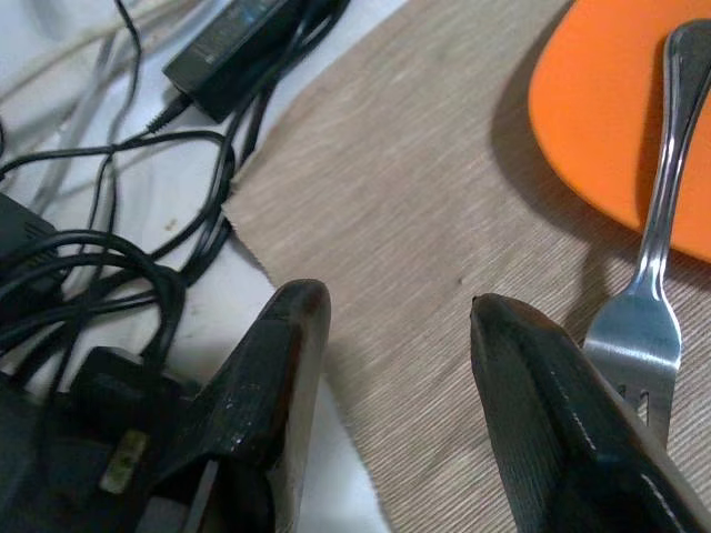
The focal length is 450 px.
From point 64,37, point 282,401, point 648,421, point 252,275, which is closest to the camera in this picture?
point 282,401

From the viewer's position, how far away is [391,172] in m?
0.222

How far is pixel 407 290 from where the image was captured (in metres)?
0.189

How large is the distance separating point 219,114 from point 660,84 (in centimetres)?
25.2

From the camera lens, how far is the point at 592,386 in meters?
0.064

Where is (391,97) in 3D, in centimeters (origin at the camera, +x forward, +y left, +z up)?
(24.6, -1.6, 9.4)

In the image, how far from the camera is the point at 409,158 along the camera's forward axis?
0.726ft

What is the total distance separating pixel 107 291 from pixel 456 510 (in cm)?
22.2

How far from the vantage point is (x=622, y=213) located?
156 mm

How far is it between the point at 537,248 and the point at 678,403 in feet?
0.222

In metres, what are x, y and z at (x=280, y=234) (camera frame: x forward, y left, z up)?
(0.230, 0.041, 0.017)

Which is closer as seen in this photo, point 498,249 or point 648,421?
point 648,421

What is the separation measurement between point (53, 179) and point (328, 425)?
295 millimetres

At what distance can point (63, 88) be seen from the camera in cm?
31.0

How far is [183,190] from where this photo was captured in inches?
11.31

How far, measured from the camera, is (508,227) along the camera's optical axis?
18.2 centimetres

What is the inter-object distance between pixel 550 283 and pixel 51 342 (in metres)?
0.265

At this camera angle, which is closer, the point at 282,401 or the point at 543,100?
the point at 282,401

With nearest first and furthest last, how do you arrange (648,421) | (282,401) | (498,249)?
(282,401) → (648,421) → (498,249)

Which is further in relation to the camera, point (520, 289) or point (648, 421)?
point (520, 289)

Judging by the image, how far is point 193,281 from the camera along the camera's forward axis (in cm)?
25.1

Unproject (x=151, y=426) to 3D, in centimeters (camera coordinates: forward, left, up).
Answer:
(19.2, 9.0, -6.8)

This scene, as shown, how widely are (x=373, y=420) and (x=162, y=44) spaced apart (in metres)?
0.307
